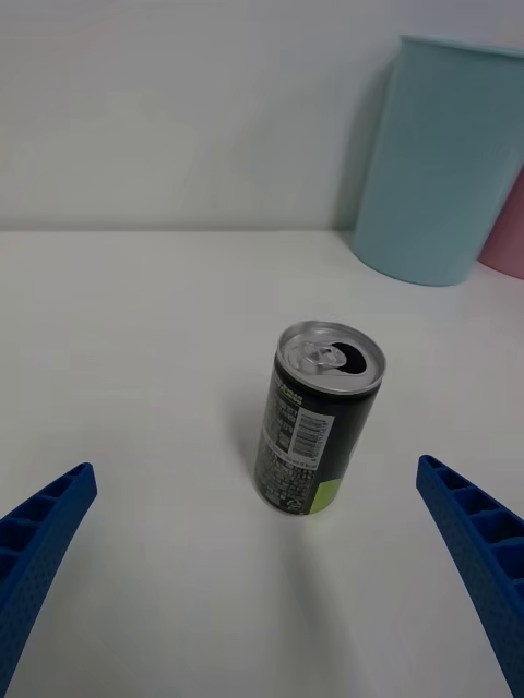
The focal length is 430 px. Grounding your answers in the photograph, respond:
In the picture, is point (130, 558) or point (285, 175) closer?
point (130, 558)

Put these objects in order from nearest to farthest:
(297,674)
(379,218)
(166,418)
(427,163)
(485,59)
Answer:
1. (297,674)
2. (166,418)
3. (485,59)
4. (427,163)
5. (379,218)

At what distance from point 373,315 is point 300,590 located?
0.905 ft

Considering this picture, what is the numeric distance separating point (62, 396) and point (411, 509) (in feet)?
0.789

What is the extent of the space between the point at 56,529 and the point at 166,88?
458 mm

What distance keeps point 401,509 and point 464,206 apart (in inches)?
12.58

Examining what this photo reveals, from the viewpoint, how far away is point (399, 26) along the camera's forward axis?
0.450 meters

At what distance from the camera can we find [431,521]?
251 mm

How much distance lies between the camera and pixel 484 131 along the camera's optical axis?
15.06 inches

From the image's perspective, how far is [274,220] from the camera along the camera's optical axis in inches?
21.88

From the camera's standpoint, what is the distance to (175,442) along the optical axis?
0.278m

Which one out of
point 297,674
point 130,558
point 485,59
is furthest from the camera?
point 485,59

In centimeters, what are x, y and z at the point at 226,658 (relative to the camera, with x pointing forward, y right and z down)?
(19.0, -1.5, 13.8)

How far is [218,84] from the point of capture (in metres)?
0.448

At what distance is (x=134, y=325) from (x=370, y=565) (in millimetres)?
259

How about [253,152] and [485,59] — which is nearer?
[485,59]

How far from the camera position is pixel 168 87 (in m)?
0.440

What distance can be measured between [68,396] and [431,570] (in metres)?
0.252

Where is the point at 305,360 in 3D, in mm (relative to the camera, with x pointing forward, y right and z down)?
(203, 21, 4)

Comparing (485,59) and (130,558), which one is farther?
(485,59)

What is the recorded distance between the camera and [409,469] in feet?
0.913

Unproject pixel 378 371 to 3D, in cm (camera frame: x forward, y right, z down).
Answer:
(20.2, 5.5, 0.9)

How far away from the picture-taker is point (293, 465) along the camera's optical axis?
222 millimetres
